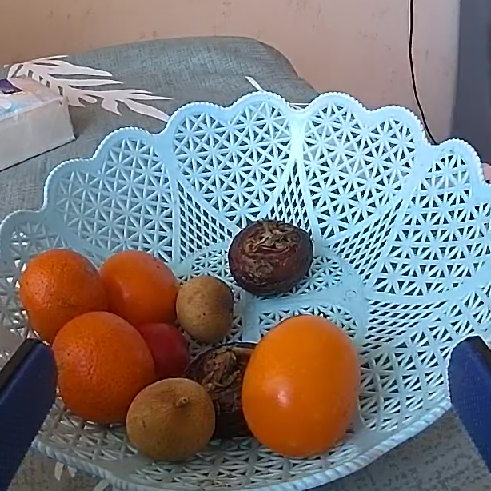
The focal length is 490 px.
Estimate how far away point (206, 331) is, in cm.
19.6
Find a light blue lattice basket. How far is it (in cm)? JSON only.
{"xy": [411, 233], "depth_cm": 21.8}
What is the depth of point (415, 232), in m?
0.217
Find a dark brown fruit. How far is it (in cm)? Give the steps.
Position in the image: (269, 257)
Edge pixels: (229, 257), (312, 257)
Size in the image = 312 - 229 = 83 px
Physical size ≈ 3.8 cm
Distance = focal length * physical size / size in the image = 490 * 3.8 / 83 = 22.4 cm
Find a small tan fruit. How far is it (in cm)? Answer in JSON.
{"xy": [171, 417], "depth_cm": 13.6}
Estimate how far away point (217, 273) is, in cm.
24.4
